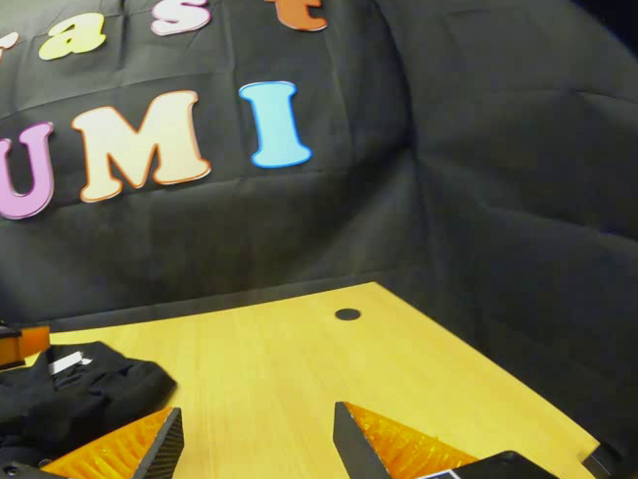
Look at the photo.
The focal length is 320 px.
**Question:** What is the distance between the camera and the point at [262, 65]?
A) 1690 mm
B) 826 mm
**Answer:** B

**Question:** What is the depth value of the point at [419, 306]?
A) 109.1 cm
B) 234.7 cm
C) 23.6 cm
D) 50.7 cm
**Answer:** A

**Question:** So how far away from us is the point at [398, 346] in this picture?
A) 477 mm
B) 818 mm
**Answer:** A

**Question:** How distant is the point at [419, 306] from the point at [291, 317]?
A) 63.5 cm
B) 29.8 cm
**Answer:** A

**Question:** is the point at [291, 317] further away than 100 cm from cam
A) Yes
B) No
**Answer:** B

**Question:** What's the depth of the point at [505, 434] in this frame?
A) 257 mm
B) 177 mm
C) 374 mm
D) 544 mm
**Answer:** A

